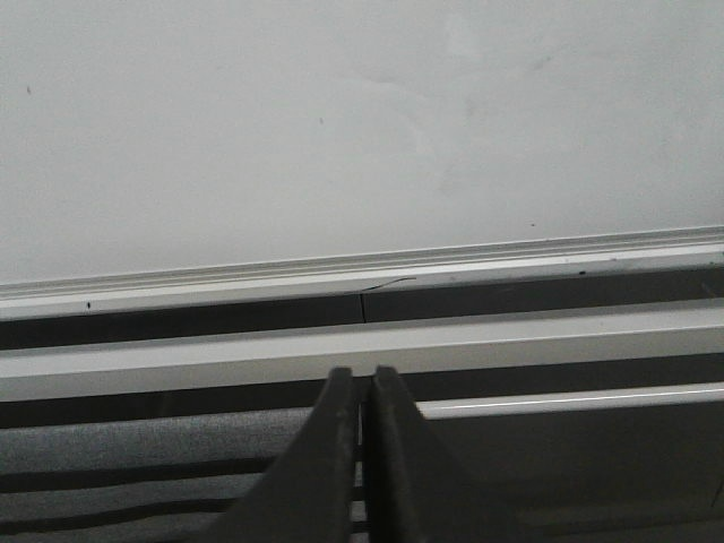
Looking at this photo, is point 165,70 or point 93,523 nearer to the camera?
point 165,70

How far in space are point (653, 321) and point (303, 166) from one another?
174 millimetres

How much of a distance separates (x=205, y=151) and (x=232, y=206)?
0.97 inches

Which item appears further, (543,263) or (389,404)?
(543,263)

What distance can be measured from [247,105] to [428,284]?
0.343 ft

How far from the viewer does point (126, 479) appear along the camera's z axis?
0.306 meters

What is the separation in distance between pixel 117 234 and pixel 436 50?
0.478 ft

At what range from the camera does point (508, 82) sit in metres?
0.201

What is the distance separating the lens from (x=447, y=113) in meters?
0.205

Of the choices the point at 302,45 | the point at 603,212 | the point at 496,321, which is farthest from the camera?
the point at 496,321

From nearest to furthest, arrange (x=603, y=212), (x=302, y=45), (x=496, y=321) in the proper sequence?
(x=302, y=45)
(x=603, y=212)
(x=496, y=321)

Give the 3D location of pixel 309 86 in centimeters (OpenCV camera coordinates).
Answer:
(-1.9, -5.7, 19.7)

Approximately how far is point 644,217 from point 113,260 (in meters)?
0.221

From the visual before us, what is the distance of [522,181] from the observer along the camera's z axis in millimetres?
217

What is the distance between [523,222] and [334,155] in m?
0.082

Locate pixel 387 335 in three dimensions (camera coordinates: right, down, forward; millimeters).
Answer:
(12, 40, 261)

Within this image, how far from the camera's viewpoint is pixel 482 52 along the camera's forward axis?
0.645 feet

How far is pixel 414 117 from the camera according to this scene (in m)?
0.205

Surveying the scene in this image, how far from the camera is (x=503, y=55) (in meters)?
0.197

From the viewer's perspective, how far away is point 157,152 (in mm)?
209

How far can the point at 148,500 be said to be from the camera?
0.320 metres

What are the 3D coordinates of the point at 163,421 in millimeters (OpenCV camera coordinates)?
(-100, 87, 283)
